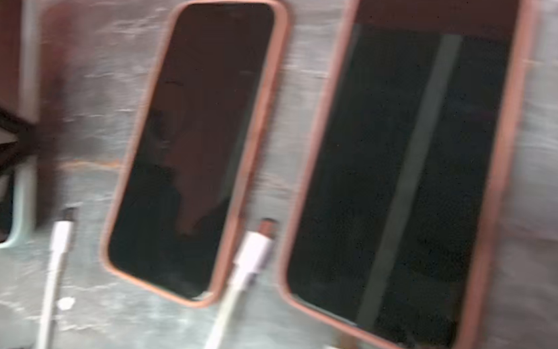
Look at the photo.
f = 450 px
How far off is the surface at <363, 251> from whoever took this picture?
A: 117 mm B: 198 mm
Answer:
B
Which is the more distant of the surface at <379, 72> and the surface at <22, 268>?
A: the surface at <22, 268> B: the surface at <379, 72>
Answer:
A
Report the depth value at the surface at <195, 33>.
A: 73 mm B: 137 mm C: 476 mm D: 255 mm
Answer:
D
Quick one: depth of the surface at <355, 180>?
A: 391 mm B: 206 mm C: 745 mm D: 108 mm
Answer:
B
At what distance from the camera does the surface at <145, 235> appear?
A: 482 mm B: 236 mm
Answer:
B
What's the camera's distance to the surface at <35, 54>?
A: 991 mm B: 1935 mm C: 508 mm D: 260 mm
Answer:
D
